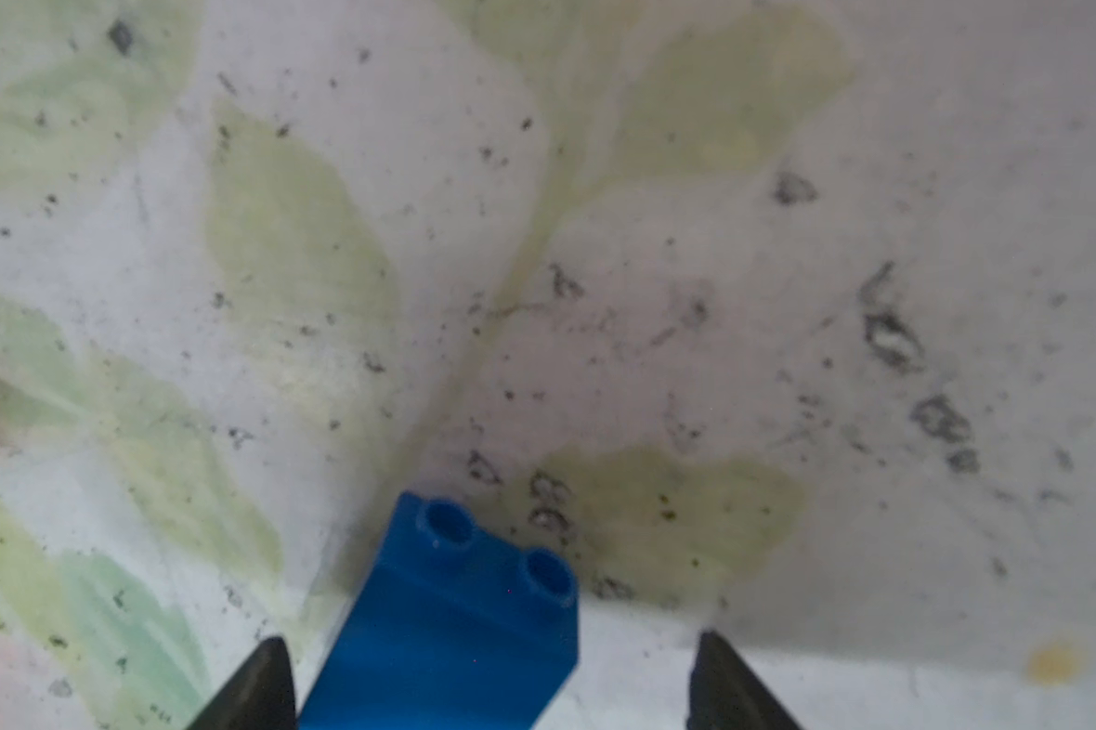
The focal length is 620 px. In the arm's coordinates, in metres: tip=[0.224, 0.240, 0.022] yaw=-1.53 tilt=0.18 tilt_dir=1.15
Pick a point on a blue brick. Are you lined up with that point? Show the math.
Blue brick: pixel (449, 666)
Going straight down, the gripper lands at: (484, 669)
Error right in the image ≈ -0.005 m
Error up in the image ≈ 0.005 m
Image right, in the arm's axes = (cos(yaw), sin(yaw)) = (cos(-1.53), sin(-1.53)) = (0.041, -0.999)
Image up, in the arm's axes = (-sin(yaw), cos(yaw)) = (0.999, 0.041)
Move = error right * image right + error up * image up = -0.005 * (0.041, -0.999) + 0.005 * (0.999, 0.041) = (0.005, 0.005) m
Goal = tip + move = (0.224, 0.240) + (0.005, 0.005) = (0.229, 0.245) m
Distance to move = sqrt(0.005^2 + 0.005^2) = 0.007 m
Lined up (within 0.02 m)? 0.007 < 0.02, so yes
